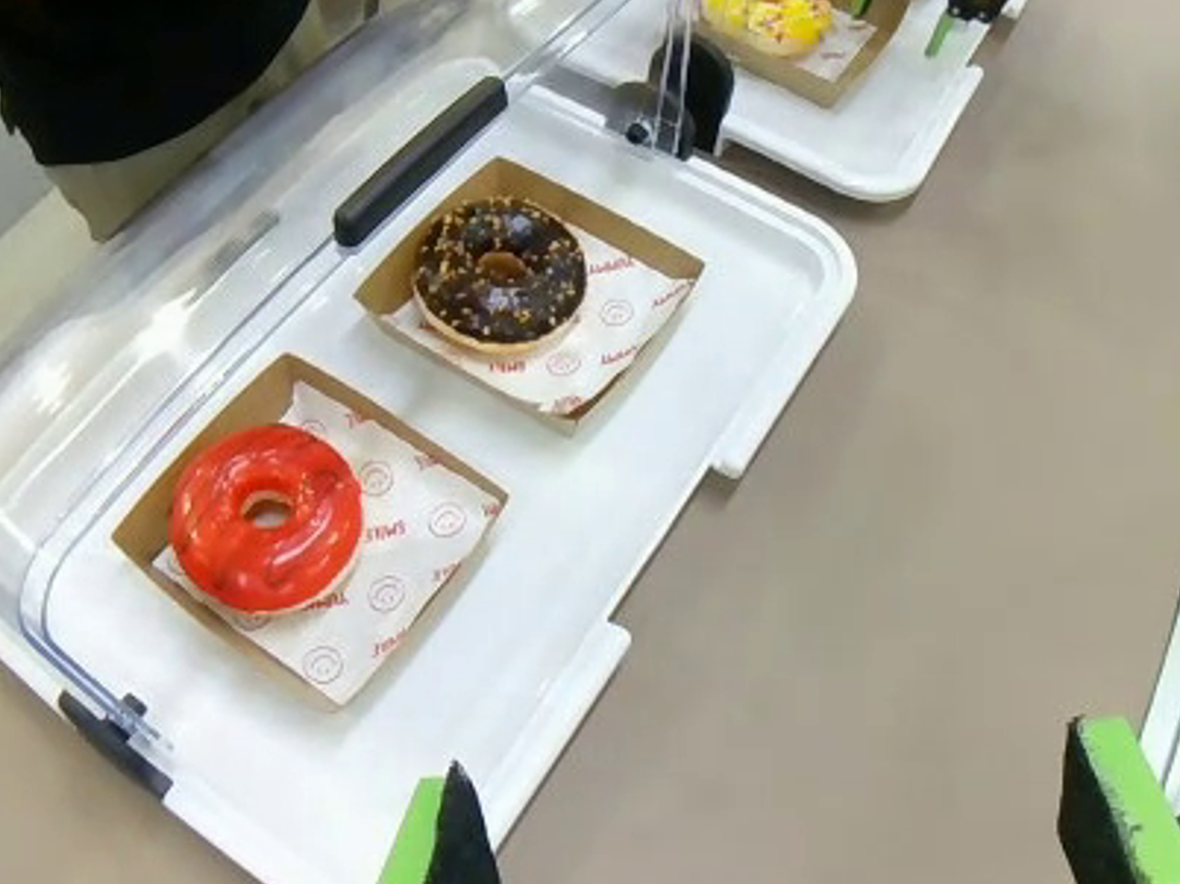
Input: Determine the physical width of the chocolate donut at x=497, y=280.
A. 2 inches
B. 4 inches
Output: B.
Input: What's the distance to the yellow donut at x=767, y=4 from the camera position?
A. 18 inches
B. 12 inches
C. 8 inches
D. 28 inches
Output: D.
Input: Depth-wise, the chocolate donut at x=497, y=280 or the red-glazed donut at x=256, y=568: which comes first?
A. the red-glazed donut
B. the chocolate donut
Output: A.
